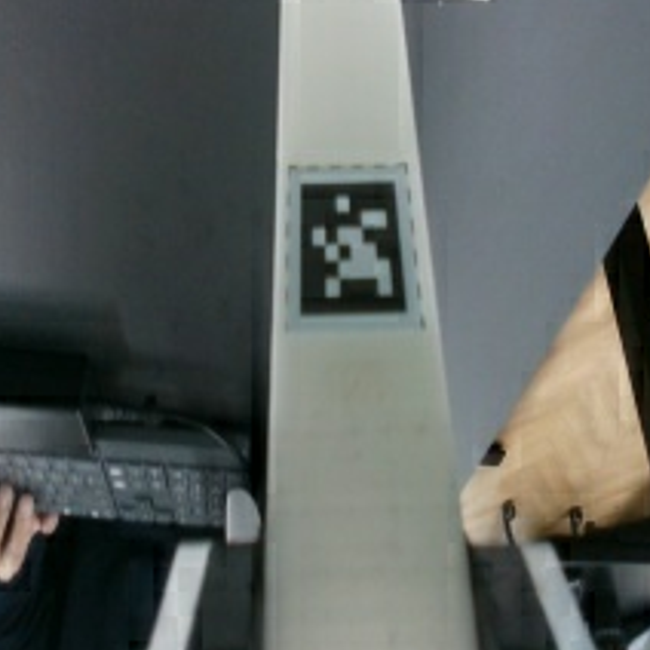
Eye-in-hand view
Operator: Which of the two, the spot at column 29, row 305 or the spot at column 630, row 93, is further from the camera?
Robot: The more distant is the spot at column 29, row 305.
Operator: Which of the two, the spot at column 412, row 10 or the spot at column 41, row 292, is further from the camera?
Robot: The more distant is the spot at column 41, row 292.
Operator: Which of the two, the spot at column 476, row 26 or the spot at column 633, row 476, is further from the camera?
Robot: The more distant is the spot at column 633, row 476.
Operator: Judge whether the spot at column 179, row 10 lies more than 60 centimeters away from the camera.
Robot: no
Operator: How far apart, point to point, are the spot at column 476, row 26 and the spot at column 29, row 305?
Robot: Roughly 35.0 centimeters in a straight line.
